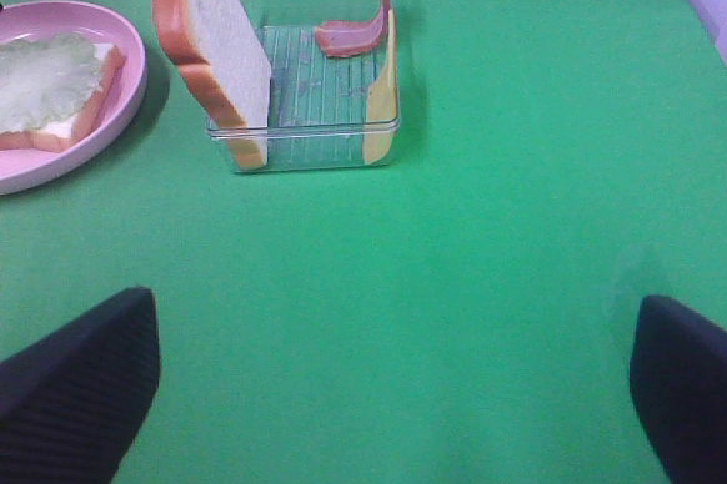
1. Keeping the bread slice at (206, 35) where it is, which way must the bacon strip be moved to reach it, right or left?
left
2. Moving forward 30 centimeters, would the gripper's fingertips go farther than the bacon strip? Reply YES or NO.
NO
